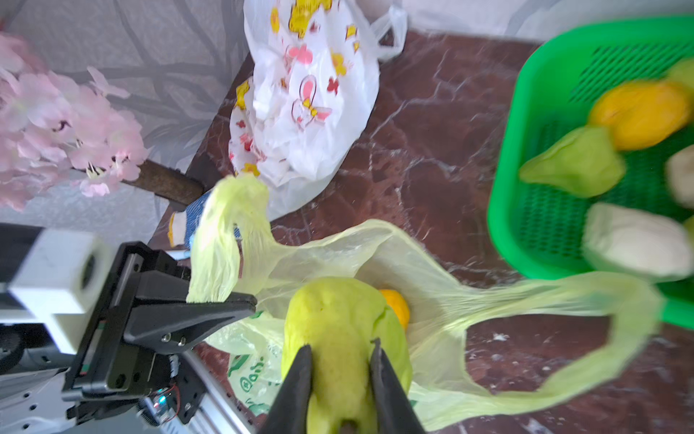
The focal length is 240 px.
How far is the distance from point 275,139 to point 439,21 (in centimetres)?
36.8

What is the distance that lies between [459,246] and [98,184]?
45.4 cm

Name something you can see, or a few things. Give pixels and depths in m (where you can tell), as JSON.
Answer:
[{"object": "green mesh basket", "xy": [502, 210]}, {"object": "orange fruit", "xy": [396, 304]}, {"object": "green pear", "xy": [334, 315], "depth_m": 0.107}, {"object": "white cartoon-print bag", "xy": [300, 94], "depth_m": 0.341}]

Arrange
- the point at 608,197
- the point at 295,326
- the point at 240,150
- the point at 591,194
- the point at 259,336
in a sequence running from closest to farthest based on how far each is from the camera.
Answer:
the point at 295,326 → the point at 259,336 → the point at 591,194 → the point at 608,197 → the point at 240,150

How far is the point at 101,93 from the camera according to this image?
0.27 m

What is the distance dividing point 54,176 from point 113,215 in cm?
41.4

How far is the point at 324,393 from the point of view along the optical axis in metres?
0.08

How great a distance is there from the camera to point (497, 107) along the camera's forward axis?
369 mm

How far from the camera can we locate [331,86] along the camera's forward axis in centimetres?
33.2

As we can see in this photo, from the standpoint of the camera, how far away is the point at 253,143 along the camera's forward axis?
432mm

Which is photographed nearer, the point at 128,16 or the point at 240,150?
the point at 240,150

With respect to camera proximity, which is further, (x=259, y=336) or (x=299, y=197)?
(x=299, y=197)

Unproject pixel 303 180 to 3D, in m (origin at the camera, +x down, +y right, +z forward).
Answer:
(-0.060, -0.061, 0.412)

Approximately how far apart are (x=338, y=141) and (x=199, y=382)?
47.2cm

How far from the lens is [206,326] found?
0.666 ft

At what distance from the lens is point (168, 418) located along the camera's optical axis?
448 mm

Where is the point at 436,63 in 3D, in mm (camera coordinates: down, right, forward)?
(-251, 170, 422)

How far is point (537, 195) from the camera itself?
0.32m
